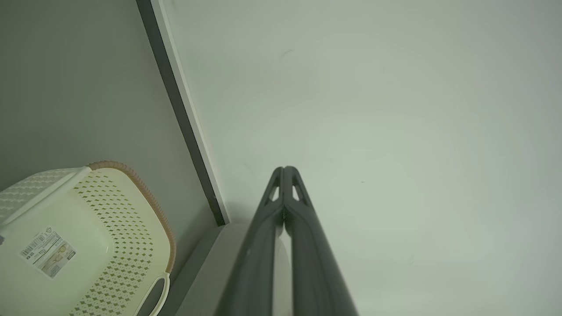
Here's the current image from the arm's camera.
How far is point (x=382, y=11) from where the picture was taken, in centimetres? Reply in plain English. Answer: Relative to the camera, point (x=382, y=11) sits at a depth of 41.4 cm.
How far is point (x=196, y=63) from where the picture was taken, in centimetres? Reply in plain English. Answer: Relative to the camera, point (x=196, y=63) sits at a depth of 54.3 cm.
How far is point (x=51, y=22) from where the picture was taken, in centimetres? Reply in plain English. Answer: Relative to the camera, point (x=51, y=22) sits at a depth of 32.1 cm.
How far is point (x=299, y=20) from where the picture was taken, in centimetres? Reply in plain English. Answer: Relative to the camera, point (x=299, y=20) sits at a depth of 45.2 cm.
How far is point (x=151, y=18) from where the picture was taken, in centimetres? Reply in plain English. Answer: Relative to the camera, point (x=151, y=18) sits at a depth of 48.9 cm.
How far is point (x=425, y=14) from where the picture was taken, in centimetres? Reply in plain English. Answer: Relative to the camera, point (x=425, y=14) sits at a depth of 39.7 cm.
